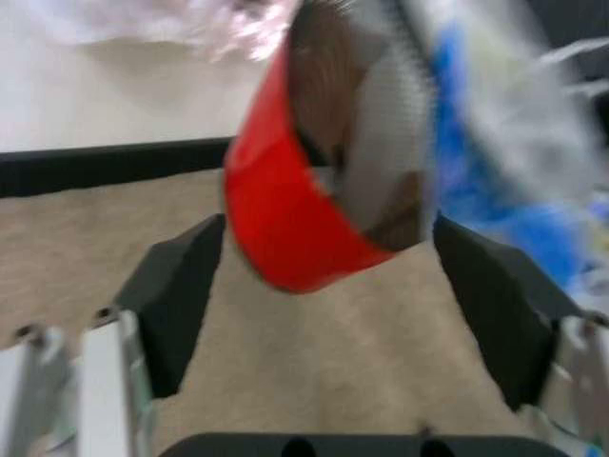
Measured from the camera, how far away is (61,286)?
0.36m

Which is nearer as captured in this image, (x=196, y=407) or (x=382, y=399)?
(x=196, y=407)

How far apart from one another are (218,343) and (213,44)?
286 mm

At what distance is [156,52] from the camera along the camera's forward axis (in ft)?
1.31

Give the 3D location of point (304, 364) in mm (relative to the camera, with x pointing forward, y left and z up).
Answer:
(439, -1, -141)

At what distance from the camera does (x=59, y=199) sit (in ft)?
1.36

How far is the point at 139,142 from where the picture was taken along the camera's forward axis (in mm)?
455

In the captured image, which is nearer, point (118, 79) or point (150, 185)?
point (118, 79)

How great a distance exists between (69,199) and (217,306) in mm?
229

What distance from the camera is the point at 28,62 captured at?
13.08 inches

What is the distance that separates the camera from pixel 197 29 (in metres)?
0.36

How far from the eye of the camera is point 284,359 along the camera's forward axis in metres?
0.43

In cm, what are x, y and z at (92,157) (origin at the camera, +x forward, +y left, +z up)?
(42.2, 28.9, 7.6)

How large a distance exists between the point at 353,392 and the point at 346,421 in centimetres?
3.5

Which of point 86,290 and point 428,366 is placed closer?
point 86,290

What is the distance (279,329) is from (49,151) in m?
0.35

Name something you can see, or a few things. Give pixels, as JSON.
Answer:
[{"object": "bin", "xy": [324, 181]}]

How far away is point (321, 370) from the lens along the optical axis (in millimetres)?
444
